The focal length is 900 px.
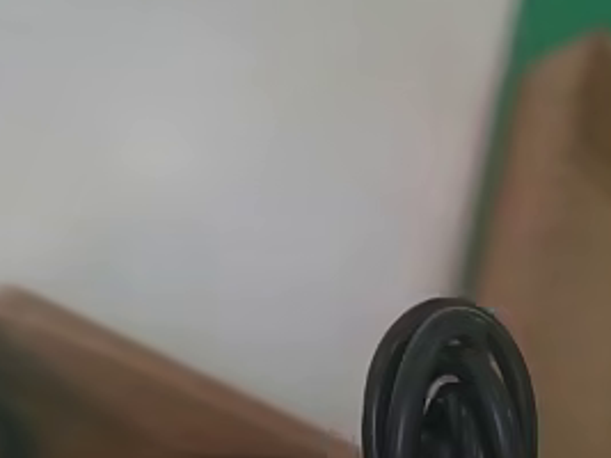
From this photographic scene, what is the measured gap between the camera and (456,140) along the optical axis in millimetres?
404

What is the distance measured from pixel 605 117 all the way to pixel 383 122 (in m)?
0.136

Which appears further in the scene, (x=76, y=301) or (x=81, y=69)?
(x=81, y=69)

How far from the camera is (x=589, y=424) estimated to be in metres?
0.406

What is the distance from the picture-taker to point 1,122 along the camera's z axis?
27.7cm

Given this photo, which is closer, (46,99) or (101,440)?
(101,440)

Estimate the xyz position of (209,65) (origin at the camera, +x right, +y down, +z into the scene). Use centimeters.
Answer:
(-3.3, -5.7, 33.1)

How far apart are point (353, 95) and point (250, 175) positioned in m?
0.068

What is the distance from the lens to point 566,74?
1.338 feet

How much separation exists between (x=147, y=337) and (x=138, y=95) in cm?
8.1

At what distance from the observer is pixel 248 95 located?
338 mm

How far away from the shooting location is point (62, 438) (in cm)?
25.1

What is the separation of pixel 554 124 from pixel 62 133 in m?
0.209

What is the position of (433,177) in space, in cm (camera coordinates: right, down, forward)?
(5.6, -2.2, 38.8)

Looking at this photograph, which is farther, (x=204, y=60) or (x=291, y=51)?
(x=291, y=51)

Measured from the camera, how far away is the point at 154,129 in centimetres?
30.9

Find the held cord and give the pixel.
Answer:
[449, 443]

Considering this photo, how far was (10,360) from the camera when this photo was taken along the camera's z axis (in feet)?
0.734
